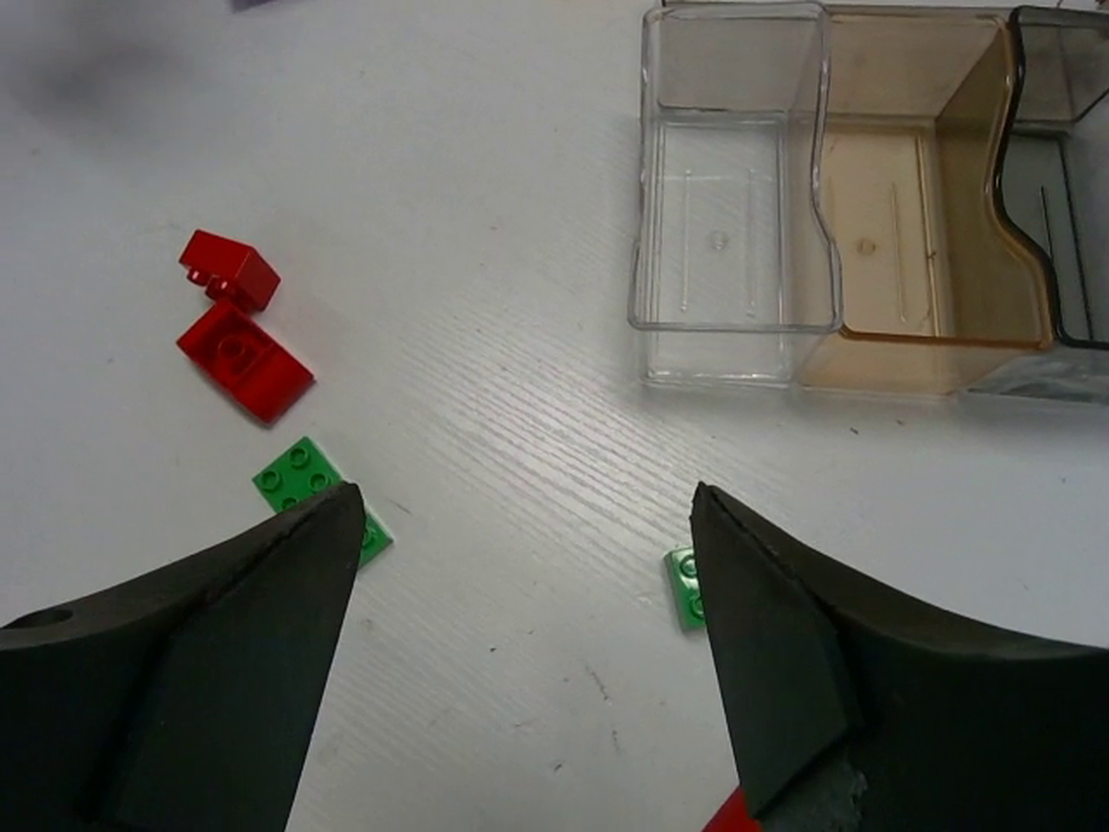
### Looking at the red lego near <226, 342>, how wide is it, in centimeters? Format: JSON
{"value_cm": 3.2}

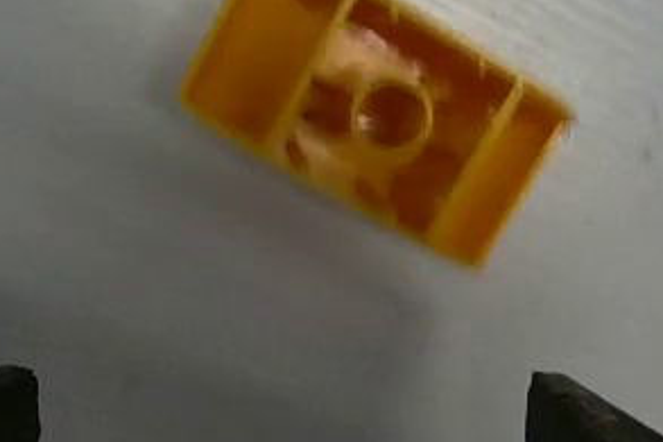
### Looking at the orange lego near <317, 69>, how wide is it, in centimeters? Format: JSON
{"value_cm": 3.1}

